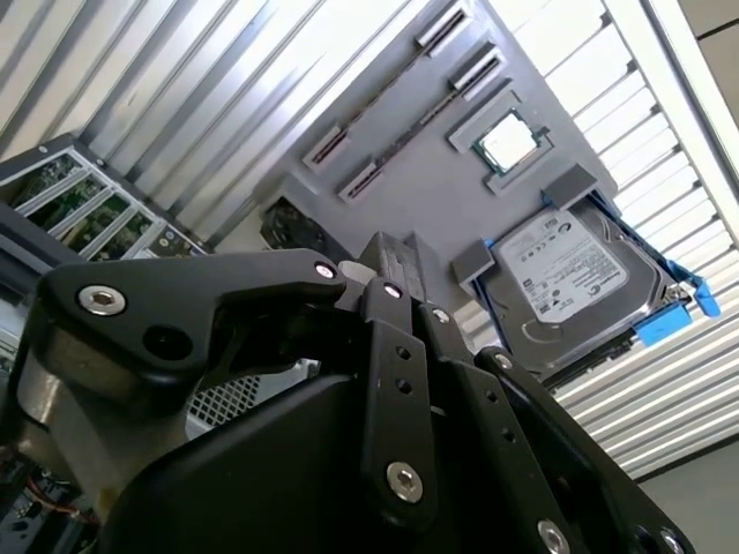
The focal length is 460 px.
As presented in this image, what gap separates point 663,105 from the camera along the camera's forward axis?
33.6 cm

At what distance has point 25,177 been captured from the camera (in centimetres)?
28.5

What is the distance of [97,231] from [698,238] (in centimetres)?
47.9

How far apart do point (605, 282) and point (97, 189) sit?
35.1cm

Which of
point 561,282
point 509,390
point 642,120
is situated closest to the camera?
point 509,390

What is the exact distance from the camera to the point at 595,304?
27.2 centimetres

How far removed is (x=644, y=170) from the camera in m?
0.36

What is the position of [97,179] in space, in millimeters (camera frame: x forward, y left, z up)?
(334, 200, 71)

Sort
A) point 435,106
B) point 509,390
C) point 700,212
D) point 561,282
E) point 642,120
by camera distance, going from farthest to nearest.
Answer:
point 700,212, point 642,120, point 435,106, point 561,282, point 509,390

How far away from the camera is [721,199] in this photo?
37.5 cm

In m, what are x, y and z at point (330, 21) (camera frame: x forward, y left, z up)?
(0.303, 0.025, 0.170)

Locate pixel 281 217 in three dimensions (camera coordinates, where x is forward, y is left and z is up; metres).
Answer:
(0.315, 0.060, 0.040)

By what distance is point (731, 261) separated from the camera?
0.41 m

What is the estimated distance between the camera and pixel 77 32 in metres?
0.30

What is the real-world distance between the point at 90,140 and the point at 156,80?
0.07m

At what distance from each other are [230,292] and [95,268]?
0.02 m

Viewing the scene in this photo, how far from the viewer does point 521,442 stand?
0.271ft

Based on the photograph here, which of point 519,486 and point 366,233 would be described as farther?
point 366,233

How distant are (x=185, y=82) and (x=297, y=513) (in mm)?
334

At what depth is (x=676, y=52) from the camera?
0.32 meters

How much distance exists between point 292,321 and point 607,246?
0.837 ft

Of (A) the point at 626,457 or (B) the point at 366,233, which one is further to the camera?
(A) the point at 626,457
